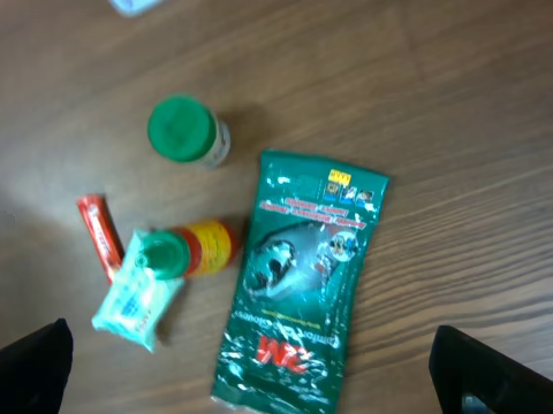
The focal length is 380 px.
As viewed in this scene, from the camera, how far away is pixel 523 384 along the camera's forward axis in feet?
0.220

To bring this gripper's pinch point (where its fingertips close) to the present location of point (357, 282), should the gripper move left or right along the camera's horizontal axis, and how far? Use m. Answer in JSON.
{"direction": "right", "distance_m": 0.092}

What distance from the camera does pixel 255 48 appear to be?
442 mm

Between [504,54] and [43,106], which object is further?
[43,106]

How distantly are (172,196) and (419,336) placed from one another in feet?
1.052

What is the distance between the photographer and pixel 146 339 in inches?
16.24

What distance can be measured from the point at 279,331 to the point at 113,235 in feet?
0.777

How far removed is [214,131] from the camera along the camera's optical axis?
0.372m

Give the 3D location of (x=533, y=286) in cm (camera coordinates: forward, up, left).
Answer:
(39.3, -8.1, -25.9)

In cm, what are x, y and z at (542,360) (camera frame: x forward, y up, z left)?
(39.0, -15.4, -26.5)

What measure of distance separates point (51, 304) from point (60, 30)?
0.367 metres

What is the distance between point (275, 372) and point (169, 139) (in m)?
0.274

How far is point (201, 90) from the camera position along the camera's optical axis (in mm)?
450

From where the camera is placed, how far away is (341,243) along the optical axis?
16.03 inches

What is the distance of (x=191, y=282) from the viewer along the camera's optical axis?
1.454 ft

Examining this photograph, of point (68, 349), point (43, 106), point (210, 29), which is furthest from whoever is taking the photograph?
point (43, 106)

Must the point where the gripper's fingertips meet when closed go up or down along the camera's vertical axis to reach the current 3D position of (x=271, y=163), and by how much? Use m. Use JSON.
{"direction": "up", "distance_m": 0.083}

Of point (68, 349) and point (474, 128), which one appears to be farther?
point (474, 128)

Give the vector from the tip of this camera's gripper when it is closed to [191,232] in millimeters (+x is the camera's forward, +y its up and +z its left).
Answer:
(229, 12, 68)

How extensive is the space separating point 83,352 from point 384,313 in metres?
0.373

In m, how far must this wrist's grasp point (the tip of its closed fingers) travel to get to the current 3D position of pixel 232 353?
0.357

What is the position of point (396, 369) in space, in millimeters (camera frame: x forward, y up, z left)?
(409, -175, -128)

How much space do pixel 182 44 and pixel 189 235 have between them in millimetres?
268

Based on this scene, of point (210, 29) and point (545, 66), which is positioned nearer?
point (545, 66)

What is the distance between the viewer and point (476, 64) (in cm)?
40.8

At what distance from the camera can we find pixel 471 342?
0.083 meters

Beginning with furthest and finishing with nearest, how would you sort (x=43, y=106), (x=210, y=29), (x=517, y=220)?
(x=43, y=106) → (x=210, y=29) → (x=517, y=220)
